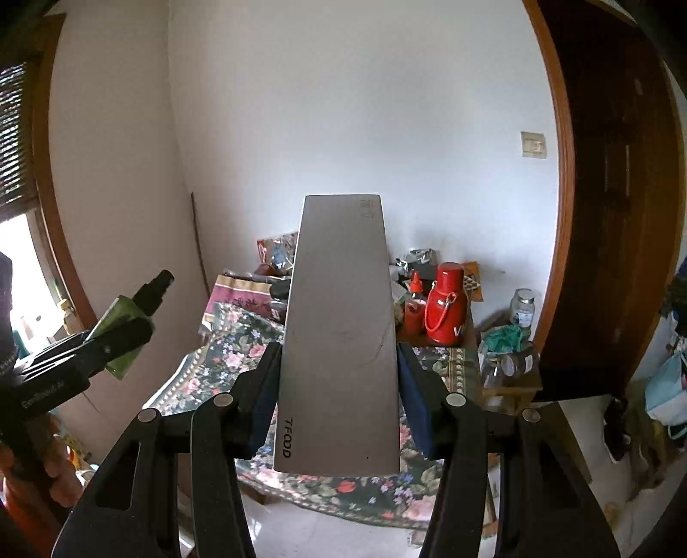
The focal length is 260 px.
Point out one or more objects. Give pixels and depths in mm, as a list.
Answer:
- floral-clothed worktop (223, 365): 651 mm
- flat grey rectangular TFOOD box (338, 335): 112 mm

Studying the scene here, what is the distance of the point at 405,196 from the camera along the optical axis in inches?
32.25

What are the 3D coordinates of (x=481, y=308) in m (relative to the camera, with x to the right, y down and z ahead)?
(0.558, 0.094, 0.900)

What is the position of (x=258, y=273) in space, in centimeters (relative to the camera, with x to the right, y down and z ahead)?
(-29.6, -4.3, 97.5)

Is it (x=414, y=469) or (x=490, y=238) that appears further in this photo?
(x=490, y=238)

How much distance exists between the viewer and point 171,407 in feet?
1.693

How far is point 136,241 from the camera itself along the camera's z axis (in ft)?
2.726

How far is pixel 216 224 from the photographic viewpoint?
3.644 ft

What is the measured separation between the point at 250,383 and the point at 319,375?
0.030m

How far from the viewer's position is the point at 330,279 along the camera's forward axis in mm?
129

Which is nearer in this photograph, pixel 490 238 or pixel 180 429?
pixel 180 429

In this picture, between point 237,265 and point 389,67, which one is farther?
point 237,265

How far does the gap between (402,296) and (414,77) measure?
0.708m

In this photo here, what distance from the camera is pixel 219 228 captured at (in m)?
1.118

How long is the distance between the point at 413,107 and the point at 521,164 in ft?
1.296

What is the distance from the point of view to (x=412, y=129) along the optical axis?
27.87 inches

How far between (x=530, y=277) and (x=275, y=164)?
1043 millimetres

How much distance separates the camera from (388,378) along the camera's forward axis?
99 mm
